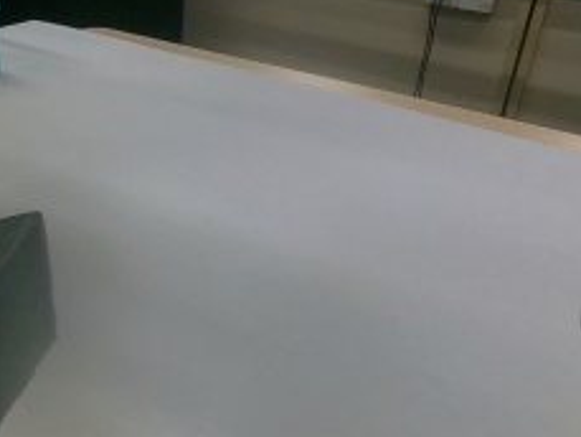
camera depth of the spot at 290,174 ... 34.7 cm
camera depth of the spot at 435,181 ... 35.5 cm
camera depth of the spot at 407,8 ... 144.9 cm
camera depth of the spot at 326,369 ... 21.4 cm
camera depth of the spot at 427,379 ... 21.6 cm
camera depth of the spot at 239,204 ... 31.6 cm
